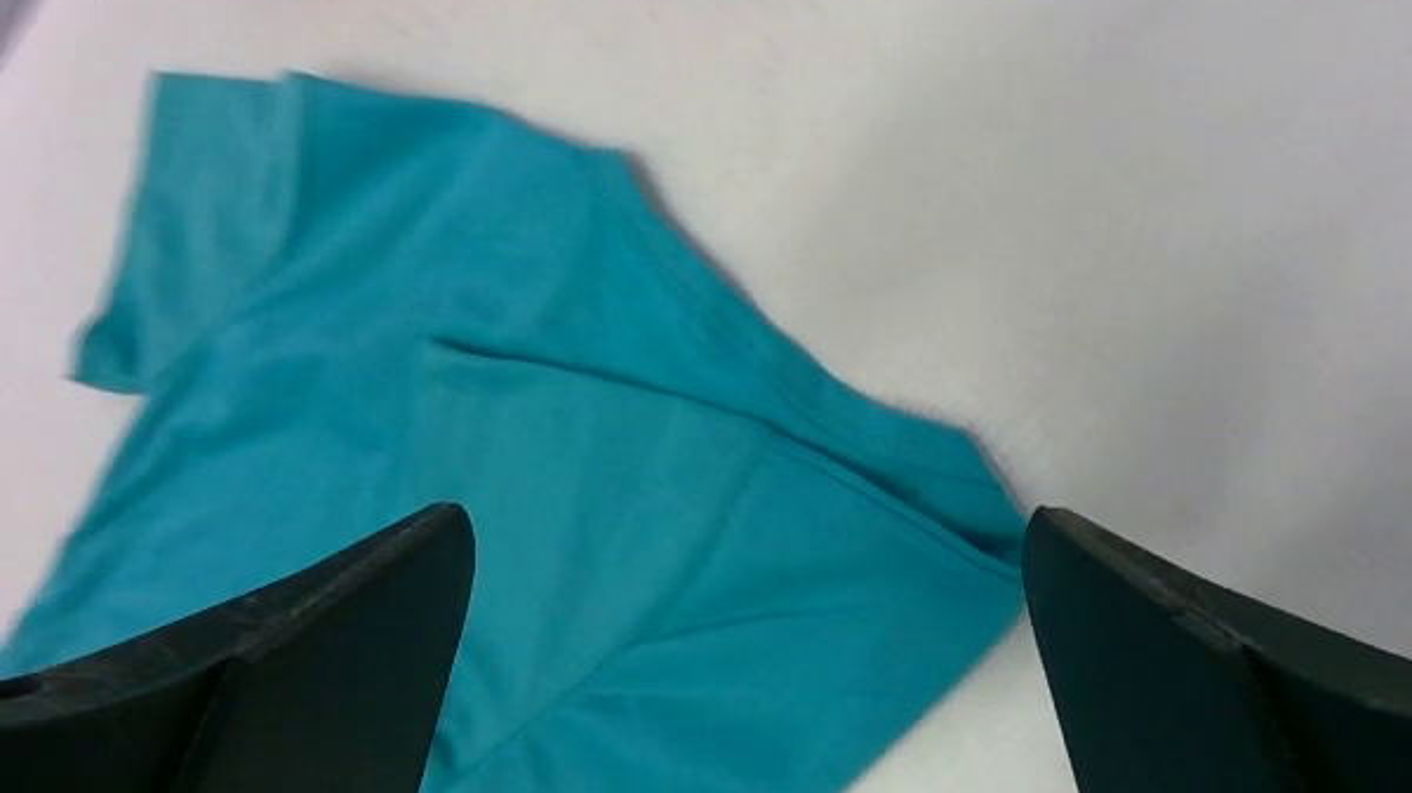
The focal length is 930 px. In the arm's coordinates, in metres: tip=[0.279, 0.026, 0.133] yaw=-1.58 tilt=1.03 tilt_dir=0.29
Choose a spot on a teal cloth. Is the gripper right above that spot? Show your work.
Teal cloth: at (389, 304)
Where the gripper would land: (930, 499)
Error right in the picture ≈ -0.207 m
Error up in the picture ≈ 0.071 m
Picture right, in the arm's axes = (cos(yaw), sin(yaw)) = (cos(-1.58), sin(-1.58)) = (-0.009, -1.000)
Picture up, in the arm's axes = (-sin(yaw), cos(yaw)) = (1.000, -0.009)
Move = error right * picture right + error up * picture up = -0.207 * (-0.009, -1.000) + 0.071 * (1.000, -0.009) = (0.073, 0.206) m
New position = tip + move = (0.279, 0.026) + (0.073, 0.206) = (0.352, 0.232) m
Distance to move = sqrt(0.073^2 + 0.206^2) = 0.219 m
Lined up (within 0.02 m)? 0.219 >= 0.02, so no
